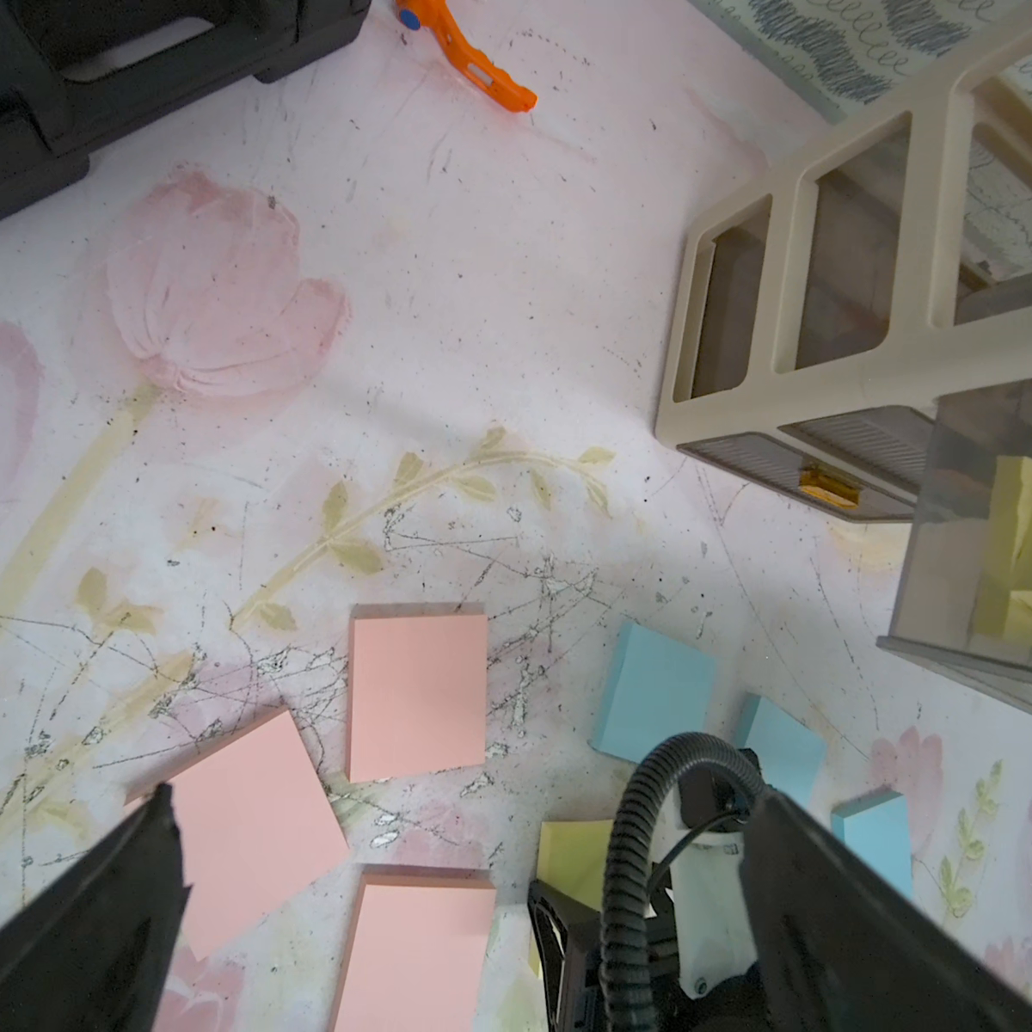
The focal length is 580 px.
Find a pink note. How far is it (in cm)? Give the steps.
Position in the image: (416, 657)
Edge pixels: (350, 697), (486, 697)
Size in the image = 486 - 350 = 136 px
True size ≈ 7.5 cm
Depth = focal length · true size / size in the image = 580 · 7.5 / 136 = 32.0 cm
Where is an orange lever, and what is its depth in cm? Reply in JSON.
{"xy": [462, 48], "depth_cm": 33.0}
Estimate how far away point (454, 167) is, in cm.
34.2
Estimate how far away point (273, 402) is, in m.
0.295
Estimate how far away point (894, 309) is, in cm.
25.3
